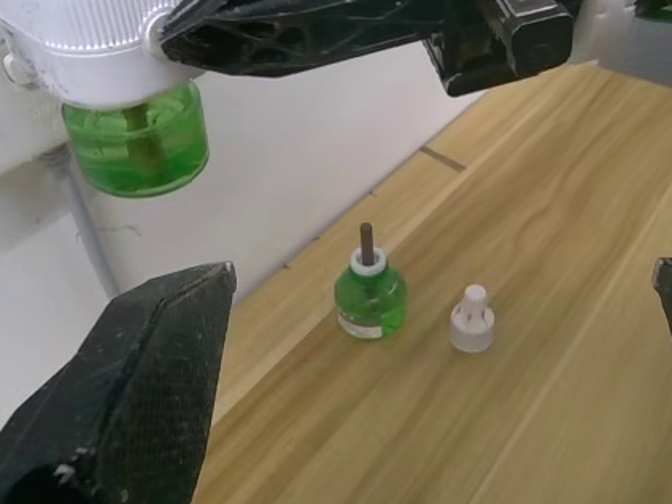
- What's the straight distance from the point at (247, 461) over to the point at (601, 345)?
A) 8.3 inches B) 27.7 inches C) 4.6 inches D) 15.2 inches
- A
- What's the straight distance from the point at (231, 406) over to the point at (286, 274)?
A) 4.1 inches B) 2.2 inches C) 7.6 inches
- A
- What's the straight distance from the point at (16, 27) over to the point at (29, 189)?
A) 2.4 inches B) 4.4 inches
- B
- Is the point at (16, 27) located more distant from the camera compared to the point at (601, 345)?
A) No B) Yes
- A
